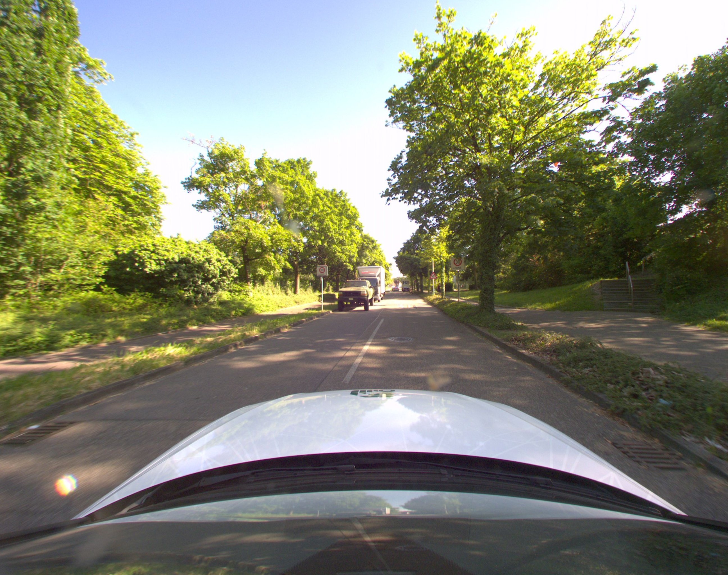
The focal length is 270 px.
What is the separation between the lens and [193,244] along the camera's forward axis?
12660 millimetres

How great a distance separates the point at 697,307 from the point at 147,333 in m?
19.1

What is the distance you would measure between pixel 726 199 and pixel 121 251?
22.6 meters

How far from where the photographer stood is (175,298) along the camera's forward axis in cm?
1212

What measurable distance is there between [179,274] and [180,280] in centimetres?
46

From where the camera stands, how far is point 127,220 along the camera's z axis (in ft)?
60.1

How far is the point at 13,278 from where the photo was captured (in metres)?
8.89

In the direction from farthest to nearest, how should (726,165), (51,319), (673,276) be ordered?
(673,276)
(51,319)
(726,165)

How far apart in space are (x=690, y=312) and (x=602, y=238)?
10.5 meters

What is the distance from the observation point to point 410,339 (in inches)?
310

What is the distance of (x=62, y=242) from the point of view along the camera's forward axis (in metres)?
9.21

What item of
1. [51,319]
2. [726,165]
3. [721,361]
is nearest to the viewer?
[726,165]

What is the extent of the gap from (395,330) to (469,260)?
6.27 metres

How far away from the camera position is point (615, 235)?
17192 mm

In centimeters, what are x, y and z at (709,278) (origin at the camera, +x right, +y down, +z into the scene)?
(1440, -32, 1154)

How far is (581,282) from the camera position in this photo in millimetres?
18111

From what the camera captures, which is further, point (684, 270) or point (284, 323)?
point (684, 270)

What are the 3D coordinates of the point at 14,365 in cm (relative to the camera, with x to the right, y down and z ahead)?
(-734, 164, 564)

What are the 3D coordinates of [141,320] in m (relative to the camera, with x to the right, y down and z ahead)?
(-8.06, 1.21, 9.63)

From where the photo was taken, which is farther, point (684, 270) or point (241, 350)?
point (684, 270)

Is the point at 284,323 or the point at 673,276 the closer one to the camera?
the point at 284,323

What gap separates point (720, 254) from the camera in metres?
11.7

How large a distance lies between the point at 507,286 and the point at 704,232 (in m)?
13.5
